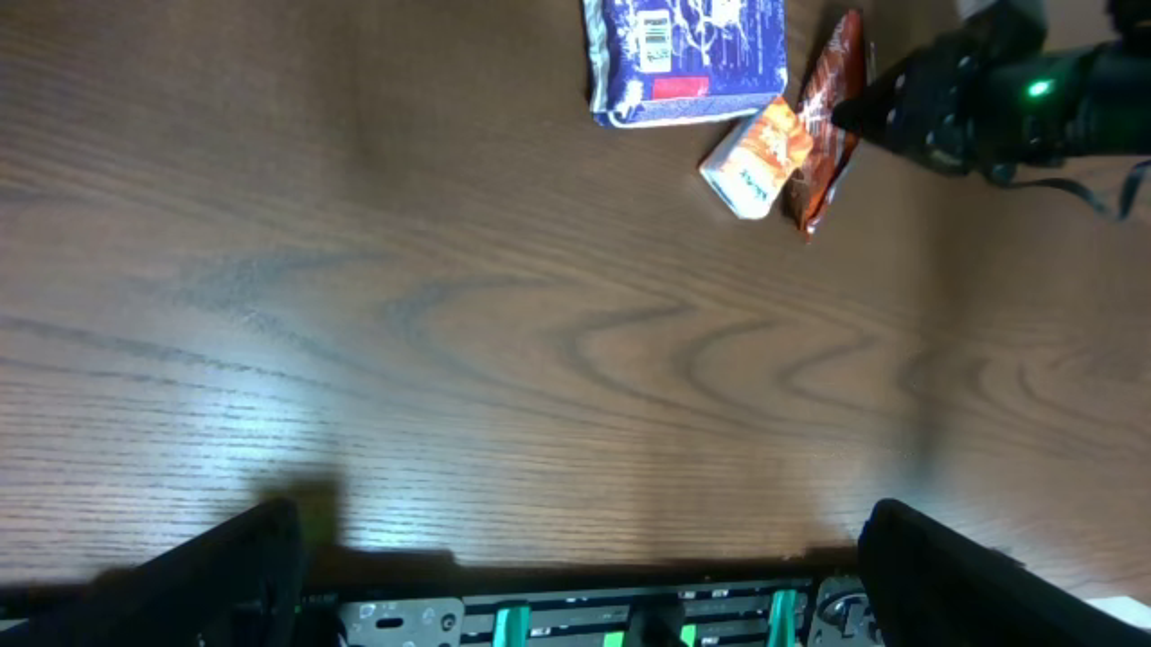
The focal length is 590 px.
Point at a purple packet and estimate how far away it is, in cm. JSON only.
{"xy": [689, 54], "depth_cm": 34.7}
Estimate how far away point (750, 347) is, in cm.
46.4
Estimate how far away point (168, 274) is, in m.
0.30
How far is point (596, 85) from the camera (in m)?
0.37
